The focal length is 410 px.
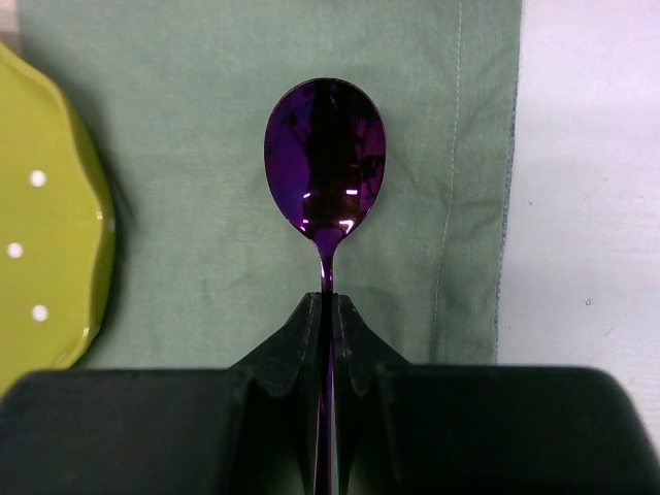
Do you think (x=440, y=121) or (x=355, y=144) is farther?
(x=440, y=121)

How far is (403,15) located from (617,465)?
0.159 metres

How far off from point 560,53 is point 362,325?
128mm

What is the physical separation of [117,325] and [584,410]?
0.611ft

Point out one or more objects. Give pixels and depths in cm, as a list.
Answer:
- plate [41,228]: 17.8 cm
- purple spoon [325,155]: 12.7 cm

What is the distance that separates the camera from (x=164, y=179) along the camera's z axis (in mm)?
170

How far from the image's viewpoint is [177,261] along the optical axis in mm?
172

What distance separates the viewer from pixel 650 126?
0.483ft

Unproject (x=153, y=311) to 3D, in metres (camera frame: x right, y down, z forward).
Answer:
(-0.075, 0.029, 0.175)

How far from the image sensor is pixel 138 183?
0.565 feet

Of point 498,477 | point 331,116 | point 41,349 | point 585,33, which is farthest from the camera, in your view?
point 41,349

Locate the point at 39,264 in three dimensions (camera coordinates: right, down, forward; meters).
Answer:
(-0.128, 0.008, 0.180)

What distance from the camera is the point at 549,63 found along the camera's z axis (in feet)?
0.494

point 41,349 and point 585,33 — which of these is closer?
point 585,33

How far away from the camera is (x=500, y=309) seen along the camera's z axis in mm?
159

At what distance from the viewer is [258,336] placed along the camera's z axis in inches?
6.67

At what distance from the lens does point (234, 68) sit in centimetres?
16.3
